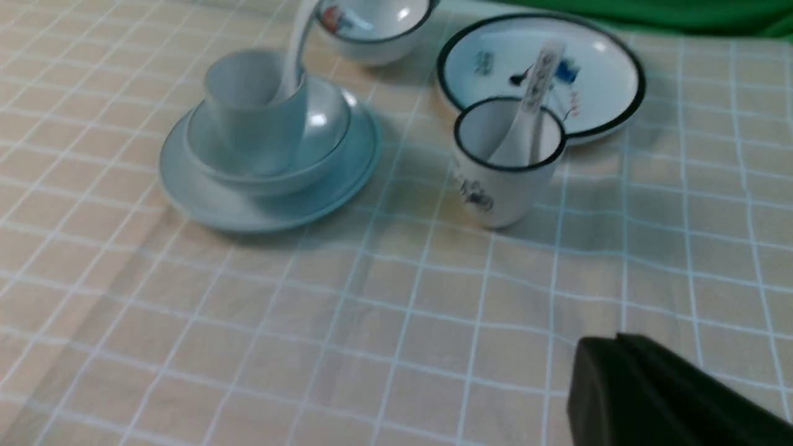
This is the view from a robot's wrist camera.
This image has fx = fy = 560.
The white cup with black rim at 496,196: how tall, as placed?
75 mm
